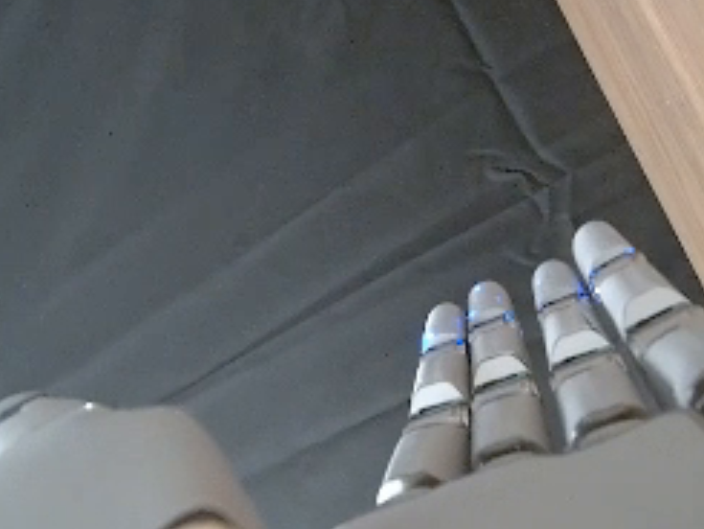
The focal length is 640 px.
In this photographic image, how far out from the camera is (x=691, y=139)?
0.391 metres

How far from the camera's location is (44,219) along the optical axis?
0.740 metres

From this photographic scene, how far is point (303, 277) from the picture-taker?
0.607 metres

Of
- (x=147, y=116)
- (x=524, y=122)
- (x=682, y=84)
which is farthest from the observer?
(x=147, y=116)

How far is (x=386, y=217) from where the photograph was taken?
0.590 meters

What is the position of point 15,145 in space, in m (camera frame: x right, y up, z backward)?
(-0.384, 0.123, -0.782)

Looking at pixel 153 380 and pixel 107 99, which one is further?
pixel 107 99

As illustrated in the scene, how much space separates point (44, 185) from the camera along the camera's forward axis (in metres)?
0.751

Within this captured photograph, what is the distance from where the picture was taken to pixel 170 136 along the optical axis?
702 mm

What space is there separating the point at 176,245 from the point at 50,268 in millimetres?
158

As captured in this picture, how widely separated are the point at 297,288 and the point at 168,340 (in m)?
0.144

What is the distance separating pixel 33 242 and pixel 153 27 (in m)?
0.256

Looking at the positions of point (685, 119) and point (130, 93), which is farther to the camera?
point (130, 93)

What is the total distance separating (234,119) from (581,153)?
34.9cm

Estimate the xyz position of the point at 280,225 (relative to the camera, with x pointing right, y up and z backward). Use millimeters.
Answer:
(-67, 33, -629)

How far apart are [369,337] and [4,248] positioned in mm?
447

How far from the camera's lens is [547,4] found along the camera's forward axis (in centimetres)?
58.0

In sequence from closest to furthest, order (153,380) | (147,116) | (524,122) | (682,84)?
(682,84) < (524,122) < (153,380) < (147,116)

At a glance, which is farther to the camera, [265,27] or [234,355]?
[265,27]

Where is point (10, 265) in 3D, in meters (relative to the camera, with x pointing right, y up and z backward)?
(-0.374, -0.004, -0.743)

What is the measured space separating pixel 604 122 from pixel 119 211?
0.494 metres

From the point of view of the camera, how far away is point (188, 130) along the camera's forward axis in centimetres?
69.6

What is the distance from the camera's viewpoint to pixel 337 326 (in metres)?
0.584
